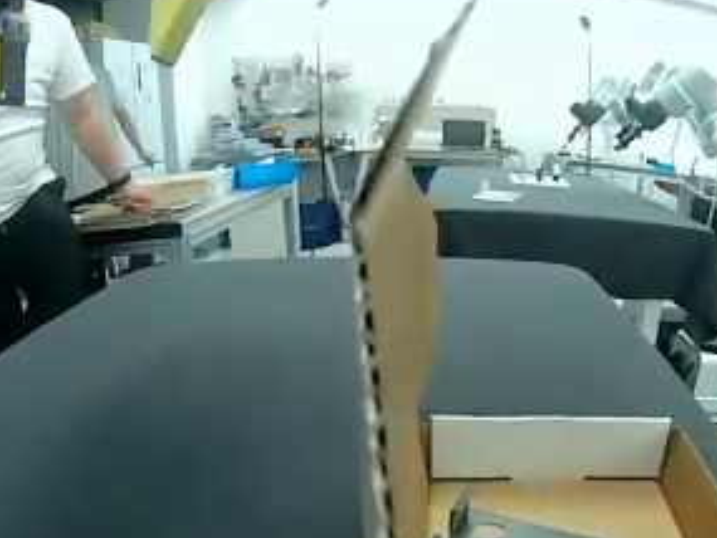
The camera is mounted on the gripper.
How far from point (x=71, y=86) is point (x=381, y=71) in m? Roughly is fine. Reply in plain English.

Best guess: 3.6 m.

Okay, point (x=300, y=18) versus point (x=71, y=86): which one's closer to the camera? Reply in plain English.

Going with point (x=71, y=86).

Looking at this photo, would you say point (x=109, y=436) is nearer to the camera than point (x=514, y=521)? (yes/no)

No.

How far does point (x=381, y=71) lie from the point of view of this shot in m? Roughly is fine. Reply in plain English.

The camera is 4.5 m from point (x=381, y=71).

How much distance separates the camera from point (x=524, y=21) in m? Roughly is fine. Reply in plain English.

About 4.0 m from the camera.

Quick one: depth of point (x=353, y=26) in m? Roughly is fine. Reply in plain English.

4.4 m from the camera.

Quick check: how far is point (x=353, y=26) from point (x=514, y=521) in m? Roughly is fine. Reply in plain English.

4.8 m or so.

